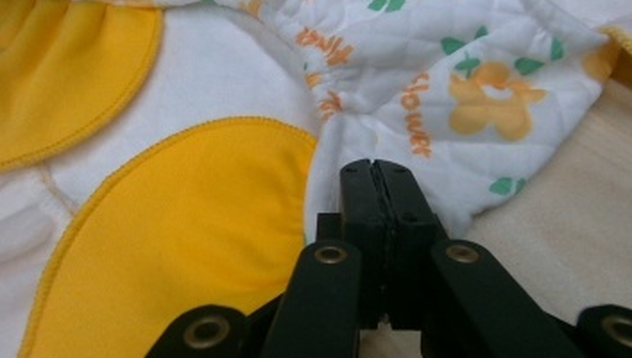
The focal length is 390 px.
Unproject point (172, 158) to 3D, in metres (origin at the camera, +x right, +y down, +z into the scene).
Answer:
(-0.036, -0.005, 0.101)

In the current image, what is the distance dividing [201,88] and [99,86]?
0.038 meters

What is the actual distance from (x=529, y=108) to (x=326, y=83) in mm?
54

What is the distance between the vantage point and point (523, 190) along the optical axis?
0.103 meters

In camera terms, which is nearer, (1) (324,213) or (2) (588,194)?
(1) (324,213)

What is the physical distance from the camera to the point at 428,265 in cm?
6.9

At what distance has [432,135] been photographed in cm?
9.9

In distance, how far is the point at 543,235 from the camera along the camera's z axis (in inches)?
4.32

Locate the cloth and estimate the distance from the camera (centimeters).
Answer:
(459, 61), 10.5 centimeters

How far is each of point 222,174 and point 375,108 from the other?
0.044 meters

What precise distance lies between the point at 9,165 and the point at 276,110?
0.307 ft

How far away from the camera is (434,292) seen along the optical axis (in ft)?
0.221

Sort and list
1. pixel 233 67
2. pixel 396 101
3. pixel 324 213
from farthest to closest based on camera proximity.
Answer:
pixel 233 67 > pixel 396 101 > pixel 324 213

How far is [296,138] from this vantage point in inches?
3.93

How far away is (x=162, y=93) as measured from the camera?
0.125 metres

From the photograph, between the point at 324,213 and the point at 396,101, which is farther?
the point at 396,101

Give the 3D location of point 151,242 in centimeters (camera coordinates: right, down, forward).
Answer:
(-3.8, 1.5, 9.3)

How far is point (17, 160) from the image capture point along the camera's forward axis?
5.26 inches
